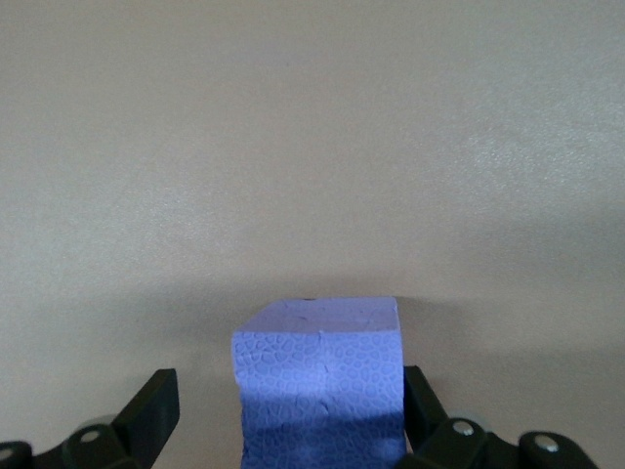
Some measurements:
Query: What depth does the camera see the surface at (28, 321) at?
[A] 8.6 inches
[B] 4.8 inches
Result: A
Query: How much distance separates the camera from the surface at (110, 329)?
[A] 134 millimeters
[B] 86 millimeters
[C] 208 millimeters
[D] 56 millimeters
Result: C
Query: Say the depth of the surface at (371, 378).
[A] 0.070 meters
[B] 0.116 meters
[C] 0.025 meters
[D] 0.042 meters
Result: B
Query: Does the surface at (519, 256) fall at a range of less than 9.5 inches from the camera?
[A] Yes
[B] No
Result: A
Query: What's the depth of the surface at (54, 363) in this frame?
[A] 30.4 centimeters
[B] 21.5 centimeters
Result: B
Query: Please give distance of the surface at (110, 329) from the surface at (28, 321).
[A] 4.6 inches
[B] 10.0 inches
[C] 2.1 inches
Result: C
